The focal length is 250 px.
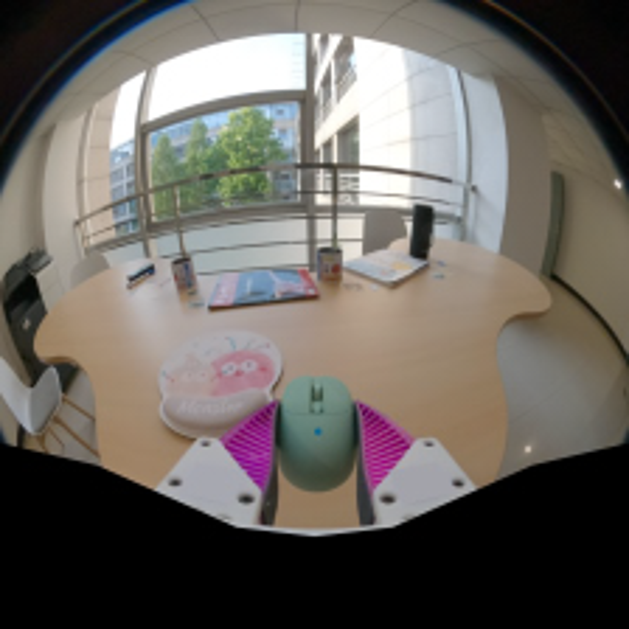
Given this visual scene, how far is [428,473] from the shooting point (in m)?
0.07

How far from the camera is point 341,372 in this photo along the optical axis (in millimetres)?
398

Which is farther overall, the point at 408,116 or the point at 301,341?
the point at 408,116

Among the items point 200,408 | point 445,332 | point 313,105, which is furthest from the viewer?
point 313,105

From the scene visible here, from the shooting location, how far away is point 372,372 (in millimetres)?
395

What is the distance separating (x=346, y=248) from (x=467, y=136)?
1.79 m

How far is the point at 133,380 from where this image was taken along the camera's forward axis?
35.6 centimetres

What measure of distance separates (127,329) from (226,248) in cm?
157.4

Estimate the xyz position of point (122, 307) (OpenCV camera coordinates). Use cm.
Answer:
(-61.1, -2.0, 59.7)

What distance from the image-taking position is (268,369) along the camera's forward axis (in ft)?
1.30

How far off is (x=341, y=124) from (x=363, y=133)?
1.045ft

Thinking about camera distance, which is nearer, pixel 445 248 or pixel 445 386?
pixel 445 386

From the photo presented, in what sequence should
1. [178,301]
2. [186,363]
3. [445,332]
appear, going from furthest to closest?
[178,301], [445,332], [186,363]

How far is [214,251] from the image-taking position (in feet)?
6.35

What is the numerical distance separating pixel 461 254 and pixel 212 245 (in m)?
1.88

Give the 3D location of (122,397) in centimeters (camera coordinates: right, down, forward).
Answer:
(-34.9, 15.1, 31.8)

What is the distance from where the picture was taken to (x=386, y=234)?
1.56m

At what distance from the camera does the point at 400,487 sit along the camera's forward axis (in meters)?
0.07

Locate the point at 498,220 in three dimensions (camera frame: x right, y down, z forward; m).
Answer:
(1.604, -0.815, 1.570)

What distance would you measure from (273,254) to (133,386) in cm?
183.2

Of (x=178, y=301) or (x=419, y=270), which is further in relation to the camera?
(x=419, y=270)

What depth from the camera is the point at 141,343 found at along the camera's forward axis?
1.481ft

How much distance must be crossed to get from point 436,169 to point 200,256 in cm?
265.1
